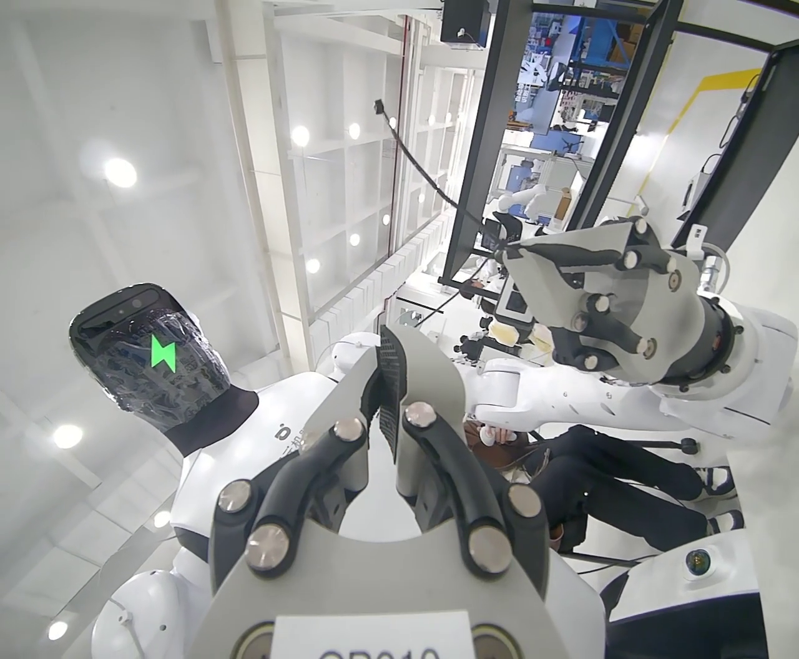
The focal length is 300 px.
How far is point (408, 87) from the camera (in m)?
3.844
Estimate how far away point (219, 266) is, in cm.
313.3
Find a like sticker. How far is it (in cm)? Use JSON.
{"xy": [375, 636], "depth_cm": 4.6}
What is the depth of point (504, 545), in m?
0.056
